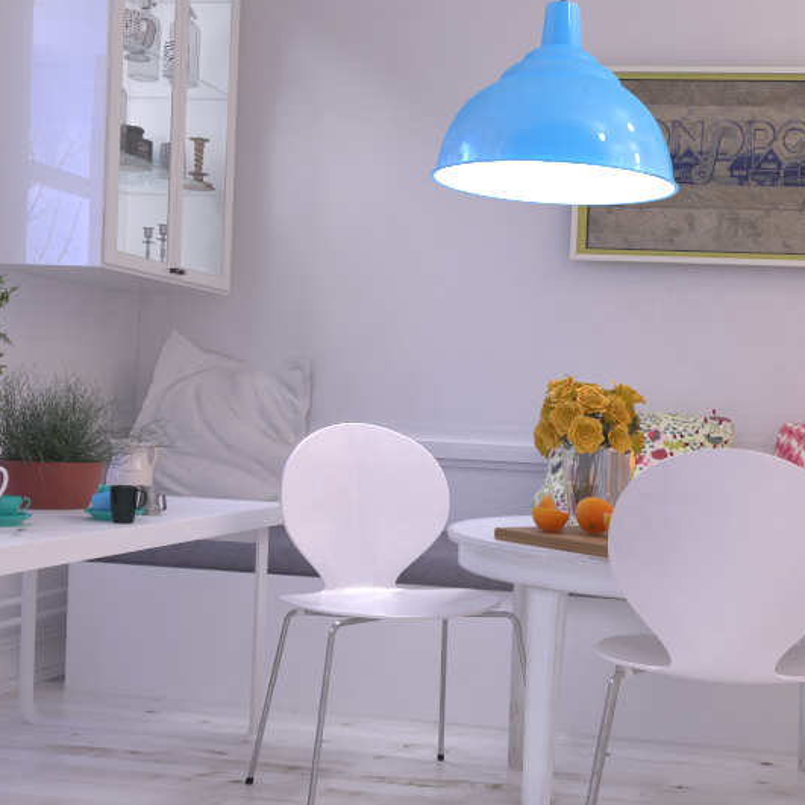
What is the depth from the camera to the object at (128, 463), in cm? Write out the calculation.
Edge pixels: (106, 469), (153, 469)
Physical size parallel to the image plane ≈ 12.5 cm
Size in the image = 153 − 106 = 47 px
Focal length ≈ 1340 px
Depth = focal length × physical size / size in the image = 1340 × 12.5 / 47 = 356.4 cm
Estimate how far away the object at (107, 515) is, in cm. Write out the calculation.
Edge pixels: (84, 512), (144, 515)
Physical size parallel to the image plane ≈ 12.9 cm
Size in the image = √((144 − 84)² + (515 − 512)²) = 60 px
Depth = focal length × physical size / size in the image = 1340 × 12.9 / 60 = 288.1 cm
